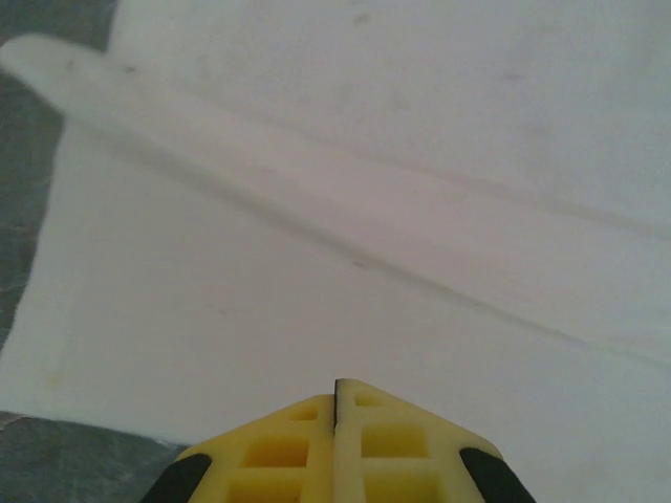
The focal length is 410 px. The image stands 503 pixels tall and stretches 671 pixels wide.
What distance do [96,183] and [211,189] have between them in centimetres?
4.2

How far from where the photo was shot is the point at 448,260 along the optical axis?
14.7 centimetres

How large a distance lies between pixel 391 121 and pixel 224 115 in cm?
6.0

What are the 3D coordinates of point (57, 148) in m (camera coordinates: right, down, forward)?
(-0.099, -0.038, 0.148)

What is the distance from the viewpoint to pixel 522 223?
0.147 meters

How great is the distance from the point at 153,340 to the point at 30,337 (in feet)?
0.147

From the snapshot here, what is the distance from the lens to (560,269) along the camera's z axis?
0.482 feet

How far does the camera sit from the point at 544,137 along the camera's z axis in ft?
0.484

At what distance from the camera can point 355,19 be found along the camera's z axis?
0.148 metres

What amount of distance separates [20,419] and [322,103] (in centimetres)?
15.8

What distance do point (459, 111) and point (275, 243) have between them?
81mm

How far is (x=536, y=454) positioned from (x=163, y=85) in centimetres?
18.9

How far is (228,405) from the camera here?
0.482 ft

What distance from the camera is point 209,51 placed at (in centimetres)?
14.8

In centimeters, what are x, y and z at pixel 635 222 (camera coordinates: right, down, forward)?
(11.0, -1.1, 14.7)

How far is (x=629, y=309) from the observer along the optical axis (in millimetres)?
147

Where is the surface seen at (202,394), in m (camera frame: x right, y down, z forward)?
(-0.046, 0.051, 0.147)

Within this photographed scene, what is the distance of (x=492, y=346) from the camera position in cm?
14.7
